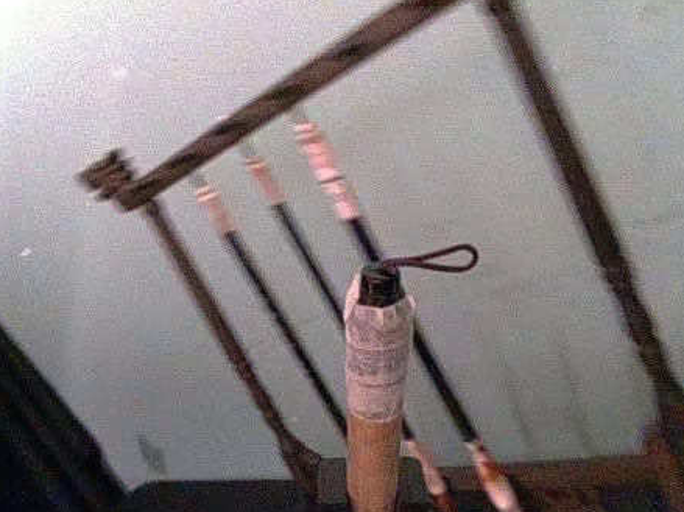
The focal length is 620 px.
**How far would I have to move to get from the point at 510,455 to the point at 161,433 in a straight line (mm)? Digits only.**
503

**Need depth of the point at 317,11 from the camera. (Unit: mm) Digits only.**
404

**What is the true 3D distance from the point at 278,64 to the point at 317,11 (mm)? Digits only.**
51

**I'd like the distance from the camera to the point at 254,237. (Unit: mm) Digits only.**
535

**How far is the point at 246,266 located from the point at 254,237 (mm)? Digits only.**
189

**From the camera, how far is the point at 510,455 (mm)? Digits only.**
491

